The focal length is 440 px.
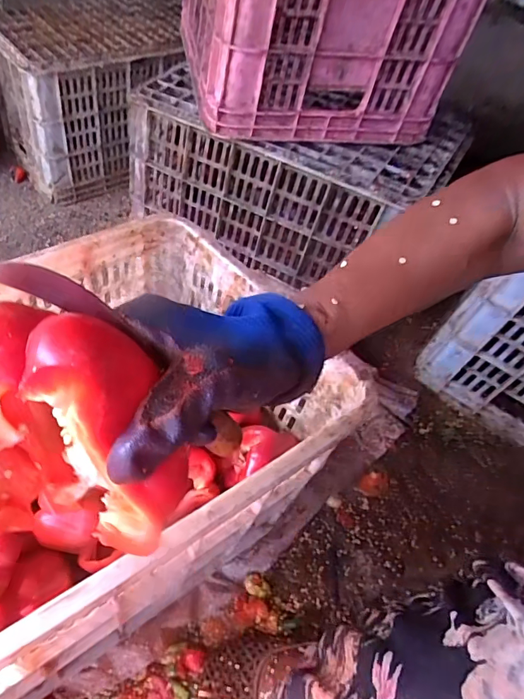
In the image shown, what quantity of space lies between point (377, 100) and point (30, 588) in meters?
0.772

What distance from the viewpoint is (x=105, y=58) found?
0.927 meters

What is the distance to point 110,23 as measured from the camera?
3.402 ft

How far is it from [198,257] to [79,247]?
0.481ft

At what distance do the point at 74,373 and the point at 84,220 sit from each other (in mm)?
972

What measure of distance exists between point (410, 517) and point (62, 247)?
61.4 cm

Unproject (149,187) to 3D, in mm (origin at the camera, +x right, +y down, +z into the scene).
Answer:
(-237, -310, 886)

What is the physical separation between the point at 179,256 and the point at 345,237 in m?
0.276

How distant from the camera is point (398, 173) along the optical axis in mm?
733

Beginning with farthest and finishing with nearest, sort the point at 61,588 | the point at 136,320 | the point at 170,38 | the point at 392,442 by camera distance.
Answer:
the point at 170,38 → the point at 392,442 → the point at 61,588 → the point at 136,320

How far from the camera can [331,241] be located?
0.765m

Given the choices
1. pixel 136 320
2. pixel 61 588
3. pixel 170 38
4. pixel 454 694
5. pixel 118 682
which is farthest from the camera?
pixel 170 38

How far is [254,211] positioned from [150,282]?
252 mm

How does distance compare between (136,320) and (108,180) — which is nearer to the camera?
(136,320)

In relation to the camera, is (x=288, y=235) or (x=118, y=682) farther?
(x=288, y=235)

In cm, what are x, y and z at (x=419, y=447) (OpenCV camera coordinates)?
(24.0, 17.1, 77.9)

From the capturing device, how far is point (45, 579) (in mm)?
381

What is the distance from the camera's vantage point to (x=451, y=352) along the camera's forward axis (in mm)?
816

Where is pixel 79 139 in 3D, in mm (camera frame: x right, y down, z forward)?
(-419, -457, 977)

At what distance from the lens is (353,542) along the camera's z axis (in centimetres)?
64.5

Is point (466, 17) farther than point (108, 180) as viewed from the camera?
No

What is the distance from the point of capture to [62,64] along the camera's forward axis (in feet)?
2.843

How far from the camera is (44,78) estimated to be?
2.806 ft
